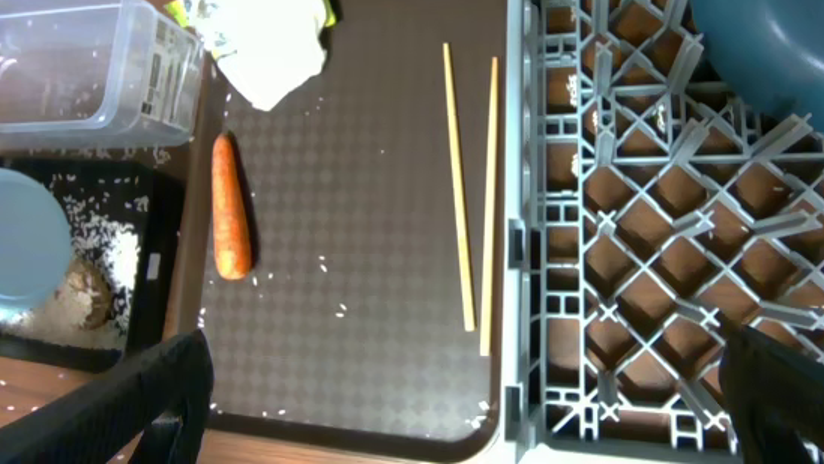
Sliding the black tray seen at (155, 224) straight sideways out of the frame, which way is the longer trip, left or right?
a: right
b: left
Answer: a: right
If the image is split into two equal columns numbered 0 and 1 from the left, which holds the carrot, column 1 or column 0?
a: column 1
b: column 0
Answer: b: column 0
From the wrist camera's view, which side of the carrot faces toward the gripper: left or right?
a: right
b: left
Answer: a: right
